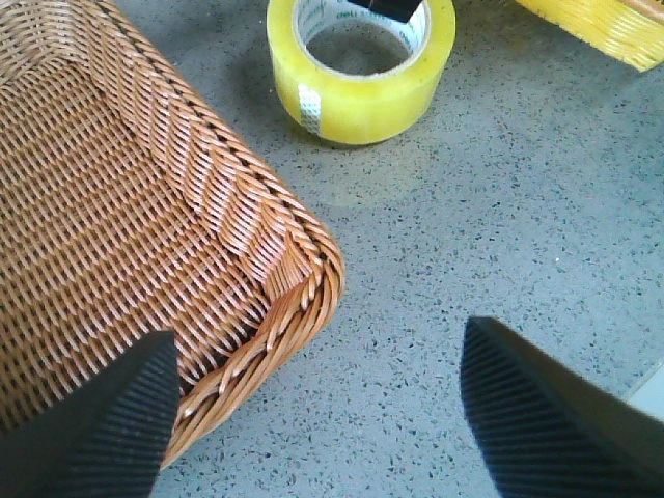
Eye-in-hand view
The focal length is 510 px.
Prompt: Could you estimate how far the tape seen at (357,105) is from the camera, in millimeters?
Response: roughly 292 mm

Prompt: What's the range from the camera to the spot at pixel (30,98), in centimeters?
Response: roughly 36.1 cm

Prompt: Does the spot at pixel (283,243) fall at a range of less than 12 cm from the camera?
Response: no

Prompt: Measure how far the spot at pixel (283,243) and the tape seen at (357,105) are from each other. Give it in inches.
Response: roughly 3.7 in

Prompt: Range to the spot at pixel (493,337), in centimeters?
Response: roughly 9.9 cm

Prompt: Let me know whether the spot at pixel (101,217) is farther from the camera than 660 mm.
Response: no

